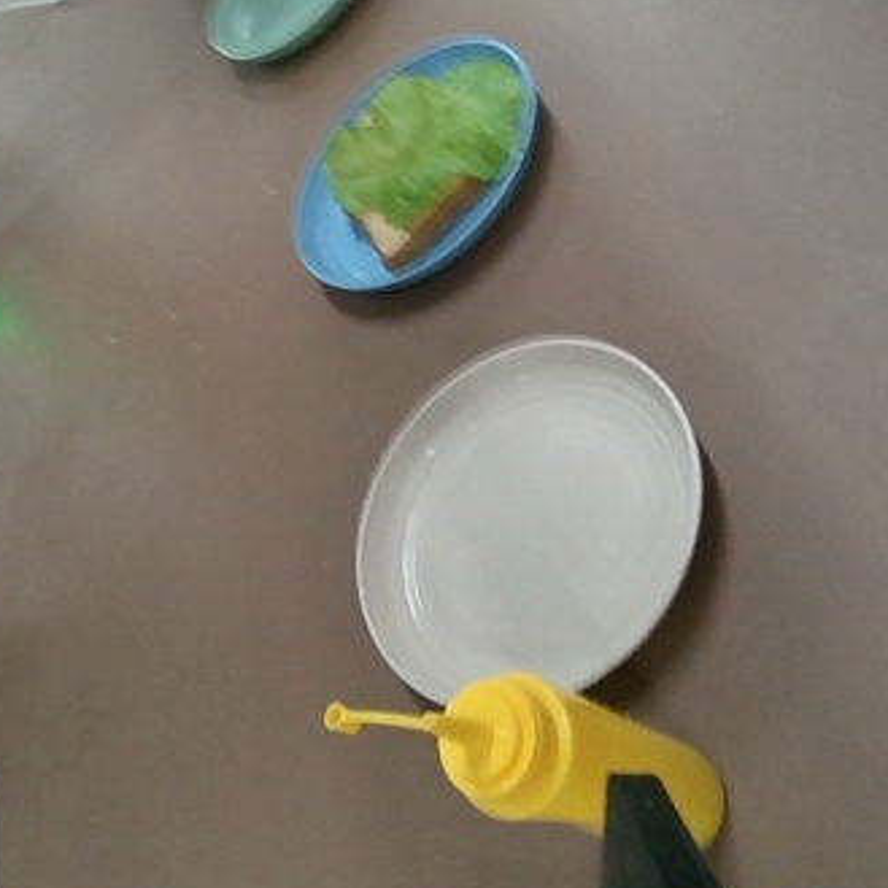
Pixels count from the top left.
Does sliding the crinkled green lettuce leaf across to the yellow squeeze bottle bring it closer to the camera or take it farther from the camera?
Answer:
Closer.
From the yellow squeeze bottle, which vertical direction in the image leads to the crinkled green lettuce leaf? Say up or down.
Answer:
Up.
